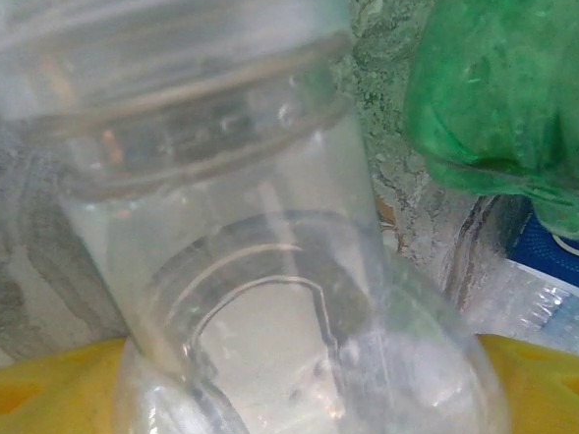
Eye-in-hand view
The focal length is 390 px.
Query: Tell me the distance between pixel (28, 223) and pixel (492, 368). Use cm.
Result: It's about 9.6 centimeters.
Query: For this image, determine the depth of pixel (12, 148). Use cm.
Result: That's 6.7 centimeters.
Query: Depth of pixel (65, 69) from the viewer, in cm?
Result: Depth: 6.4 centimeters.
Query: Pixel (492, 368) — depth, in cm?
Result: Roughly 7.8 centimeters.
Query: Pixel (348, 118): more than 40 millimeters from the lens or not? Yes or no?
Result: yes
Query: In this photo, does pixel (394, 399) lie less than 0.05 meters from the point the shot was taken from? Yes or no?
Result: no
